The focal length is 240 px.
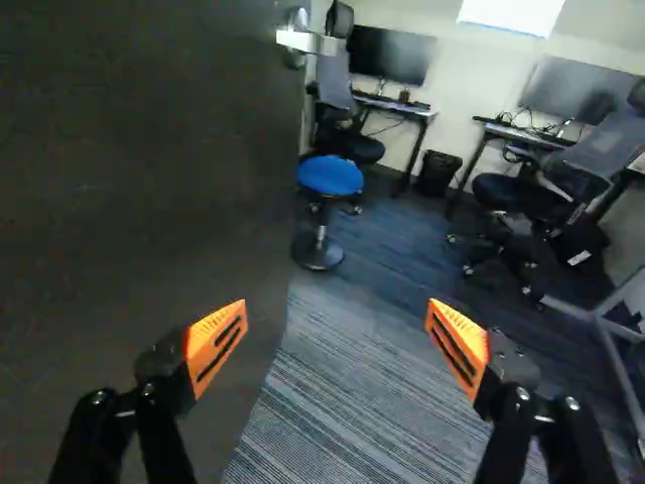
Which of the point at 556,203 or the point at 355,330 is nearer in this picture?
the point at 355,330

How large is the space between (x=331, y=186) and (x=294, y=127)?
1.838ft

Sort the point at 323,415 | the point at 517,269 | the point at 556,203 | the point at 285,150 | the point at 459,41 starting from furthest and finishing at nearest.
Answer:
the point at 459,41
the point at 517,269
the point at 556,203
the point at 323,415
the point at 285,150

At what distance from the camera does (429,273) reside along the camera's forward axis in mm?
1533

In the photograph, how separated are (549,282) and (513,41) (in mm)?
1918

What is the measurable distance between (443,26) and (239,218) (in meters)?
2.75

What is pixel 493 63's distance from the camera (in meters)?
1.99

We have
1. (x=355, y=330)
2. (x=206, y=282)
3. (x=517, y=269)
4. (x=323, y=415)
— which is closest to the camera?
(x=206, y=282)

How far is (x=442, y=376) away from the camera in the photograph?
1013 mm

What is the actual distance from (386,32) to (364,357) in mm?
2647

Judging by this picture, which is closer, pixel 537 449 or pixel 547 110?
pixel 537 449

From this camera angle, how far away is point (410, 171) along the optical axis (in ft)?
8.68

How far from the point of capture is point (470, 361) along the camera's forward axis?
126mm

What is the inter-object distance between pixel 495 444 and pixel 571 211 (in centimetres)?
166.5

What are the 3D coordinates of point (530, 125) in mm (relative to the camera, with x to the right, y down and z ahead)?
(1755, -1105, 2069)

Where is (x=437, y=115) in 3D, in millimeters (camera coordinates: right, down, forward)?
(1066, -1355, 2380)

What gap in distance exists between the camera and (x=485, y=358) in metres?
0.12

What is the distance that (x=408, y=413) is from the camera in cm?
88.2

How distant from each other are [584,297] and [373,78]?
8.600 ft

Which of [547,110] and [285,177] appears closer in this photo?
[285,177]

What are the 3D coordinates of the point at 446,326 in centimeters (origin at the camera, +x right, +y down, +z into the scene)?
(7.3, 4.8, 15.2)

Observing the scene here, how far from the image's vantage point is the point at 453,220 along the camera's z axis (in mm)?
2191

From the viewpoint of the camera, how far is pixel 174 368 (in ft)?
0.36
